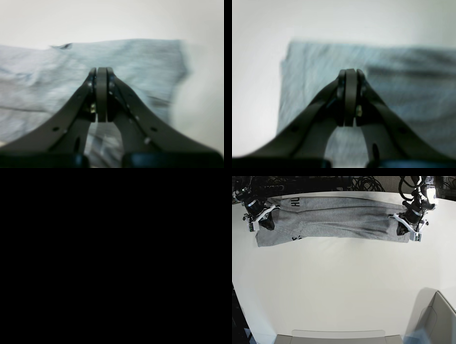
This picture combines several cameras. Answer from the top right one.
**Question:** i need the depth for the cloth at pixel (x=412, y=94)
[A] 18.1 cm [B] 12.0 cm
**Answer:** [A]

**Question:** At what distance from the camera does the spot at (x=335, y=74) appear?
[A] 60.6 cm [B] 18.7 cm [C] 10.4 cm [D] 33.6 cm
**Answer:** [B]

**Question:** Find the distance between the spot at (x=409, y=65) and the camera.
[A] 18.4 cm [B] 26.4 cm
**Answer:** [A]

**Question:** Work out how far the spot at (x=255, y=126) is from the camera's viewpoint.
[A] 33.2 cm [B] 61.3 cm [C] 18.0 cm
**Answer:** [C]

